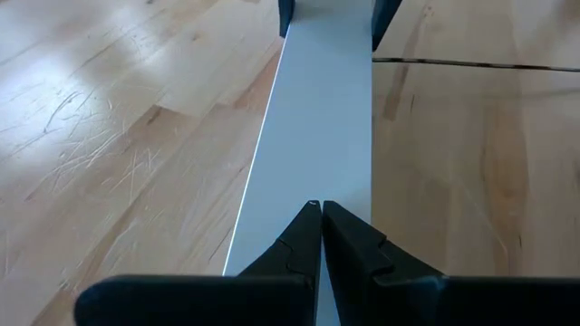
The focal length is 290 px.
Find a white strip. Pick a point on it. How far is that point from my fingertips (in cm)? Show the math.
Where the fingertips would meet: at (319, 217), depth ≈ 11.0 cm
White strip: at (311, 164), depth ≈ 12.6 cm
Ahead = object depth − fingertip depth = 12.6 − 11.0 = 1.6 cm
Right of the fingertips ≈ -0.2 cm
Down from the fingertips ≈ -2.0 cm
Distance = √(ahead² + right² + down²) = √(1.6² + (-0.2)² + (-2.0)²) = 2.6 cm
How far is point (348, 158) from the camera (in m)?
0.128
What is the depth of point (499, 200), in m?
0.184
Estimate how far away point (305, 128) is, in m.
0.136
